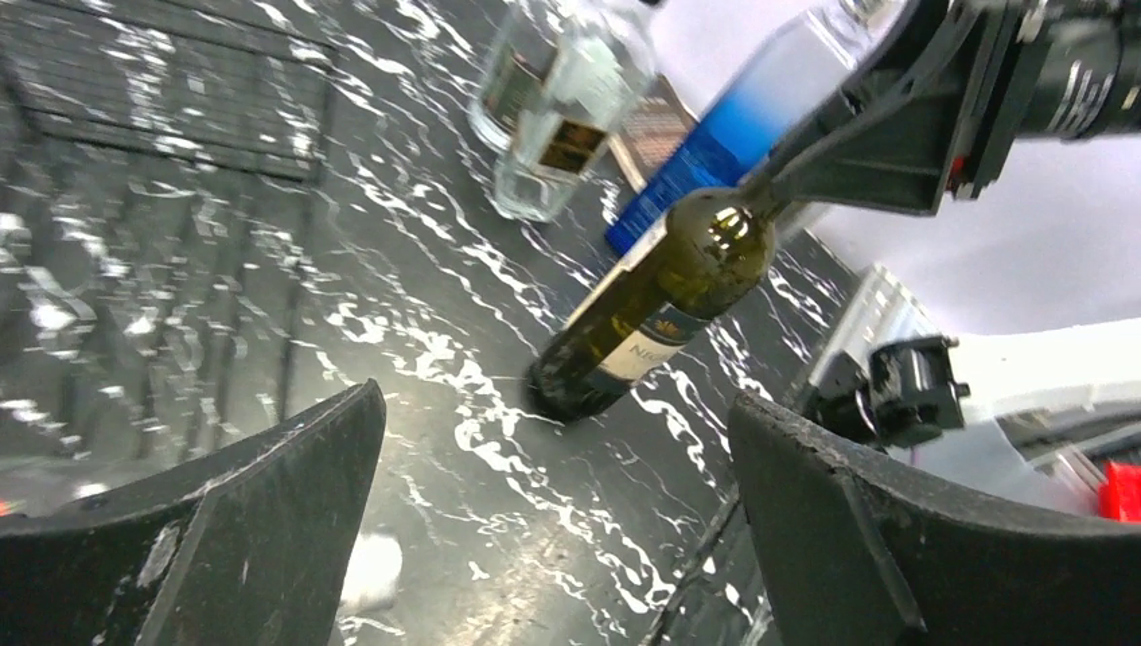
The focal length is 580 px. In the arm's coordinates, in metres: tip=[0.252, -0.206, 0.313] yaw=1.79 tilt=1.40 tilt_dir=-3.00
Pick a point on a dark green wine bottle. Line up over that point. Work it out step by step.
Dark green wine bottle: at (698, 259)
Spot straight below the gripper: (364, 552)
Error right in the picture ≈ 0.137 m
Error up in the picture ≈ 0.147 m
Picture right, in the arm's axes = (cos(yaw), sin(yaw)) = (cos(1.79), sin(1.79)) = (-0.217, 0.976)
Picture up, in the arm's axes = (-sin(yaw), cos(yaw)) = (-0.976, -0.217)
Move = error right * picture right + error up * picture up = 0.137 * (-0.217, 0.976) + 0.147 * (-0.976, -0.217) = (-0.173, 0.102) m
Goal = tip + move = (0.252, -0.206) + (-0.173, 0.102) = (0.079, -0.104) m
Length of the move = sqrt((-0.173)^2 + 0.102^2) = 0.201 m
Lined up before the move (within 0.02 m)? 0.201 >= 0.02, so no
